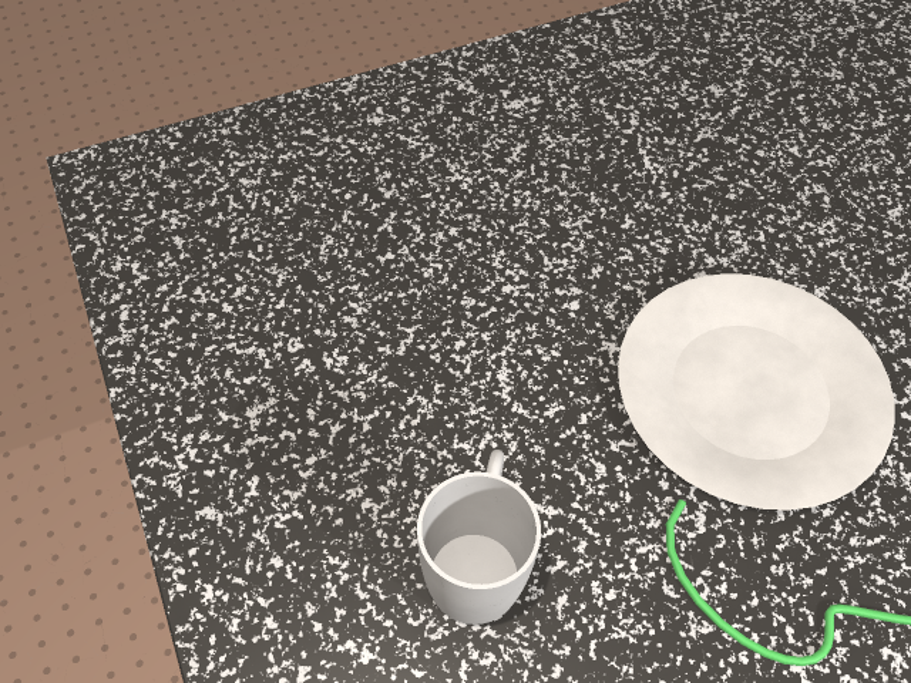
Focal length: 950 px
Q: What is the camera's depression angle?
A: 57°.
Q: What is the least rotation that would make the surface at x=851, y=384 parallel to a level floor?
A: 14°.
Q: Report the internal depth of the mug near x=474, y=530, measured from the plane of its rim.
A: 3.7 in.
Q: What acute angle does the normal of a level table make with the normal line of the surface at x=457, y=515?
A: 85°.
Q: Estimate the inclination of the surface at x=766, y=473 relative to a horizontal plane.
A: 17°.
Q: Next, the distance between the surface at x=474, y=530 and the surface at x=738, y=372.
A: 10.9 in.
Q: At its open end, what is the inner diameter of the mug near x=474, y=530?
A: 3.1 in.
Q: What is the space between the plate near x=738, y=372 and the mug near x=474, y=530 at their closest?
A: 5.0 in.
